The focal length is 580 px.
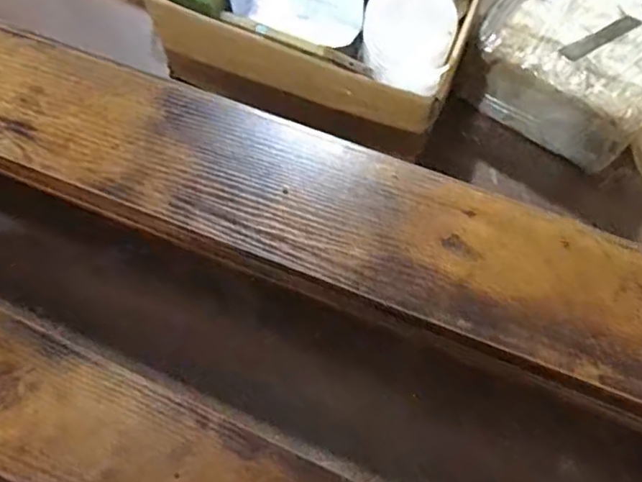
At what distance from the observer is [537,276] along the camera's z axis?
0.440 meters

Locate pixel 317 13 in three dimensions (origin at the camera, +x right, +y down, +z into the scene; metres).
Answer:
(-0.002, -0.253, 0.649)

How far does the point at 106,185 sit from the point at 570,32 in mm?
480

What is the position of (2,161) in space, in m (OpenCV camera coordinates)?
(-0.276, -0.069, 0.526)

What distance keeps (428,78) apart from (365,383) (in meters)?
0.288

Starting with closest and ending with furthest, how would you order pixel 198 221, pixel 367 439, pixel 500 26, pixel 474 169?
pixel 198 221
pixel 367 439
pixel 500 26
pixel 474 169

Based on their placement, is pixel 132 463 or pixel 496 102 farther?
pixel 496 102

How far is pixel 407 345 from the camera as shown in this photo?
1.766ft

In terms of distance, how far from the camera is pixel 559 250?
0.449 m

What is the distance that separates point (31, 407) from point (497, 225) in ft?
1.418

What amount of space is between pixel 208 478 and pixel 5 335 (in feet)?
0.769

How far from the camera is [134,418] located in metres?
0.519

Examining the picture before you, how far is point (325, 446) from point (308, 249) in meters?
0.194

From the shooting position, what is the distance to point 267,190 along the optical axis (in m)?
0.489

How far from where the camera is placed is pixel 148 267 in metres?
0.602

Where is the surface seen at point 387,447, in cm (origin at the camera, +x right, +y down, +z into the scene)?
(6.4, 19.5, 53.4)

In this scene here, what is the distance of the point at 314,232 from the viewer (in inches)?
18.61

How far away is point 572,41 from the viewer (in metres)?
0.584

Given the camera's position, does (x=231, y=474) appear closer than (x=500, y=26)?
Yes

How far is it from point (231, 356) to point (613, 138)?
0.445 meters

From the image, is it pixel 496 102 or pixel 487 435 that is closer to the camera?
pixel 487 435

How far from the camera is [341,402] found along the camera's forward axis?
1.764ft

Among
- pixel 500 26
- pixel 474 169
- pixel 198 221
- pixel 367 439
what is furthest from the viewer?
pixel 474 169
